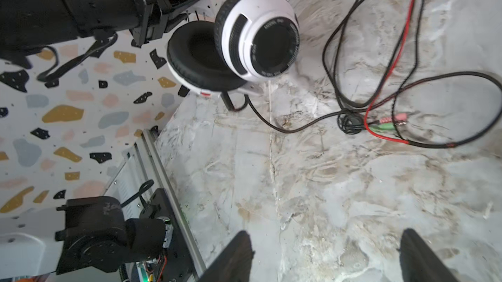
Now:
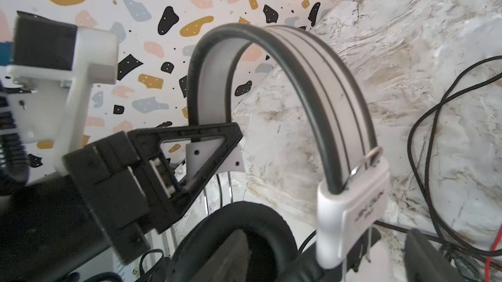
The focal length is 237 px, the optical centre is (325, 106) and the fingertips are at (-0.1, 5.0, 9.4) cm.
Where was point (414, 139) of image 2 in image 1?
[327, 50]
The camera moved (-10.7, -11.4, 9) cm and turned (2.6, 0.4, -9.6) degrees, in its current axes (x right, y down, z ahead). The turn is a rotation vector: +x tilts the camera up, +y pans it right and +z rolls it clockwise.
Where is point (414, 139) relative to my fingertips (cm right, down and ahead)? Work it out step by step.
In image 1: (327, 50)
Lens distortion: small
With the camera's turn undone = (327, 50) rotated by (-2.6, -0.4, 9.6) degrees = (334, 62)
Shift in x = 334 - 414 = -80 px
Pixels from centre = 334 - 325 = 9 px
Depth = (focal length * move right - pixels from centre * move ahead) / shift = (237 * (-10.7) - 9 * 9) / (-80) = (-2535.9 - 81) / (-80) = -2616.9 / (-80) = 32.7 cm
Right of the camera ~ 12.2 cm
Down from the camera ~ 4.3 cm
From the fingertips = (right, down, depth) - fingertips = (12.2, 4.3, 32.7) - (-0.1, 5.0, 9.4) = (12.3, -0.7, 23.3) cm
Between the fingers? no
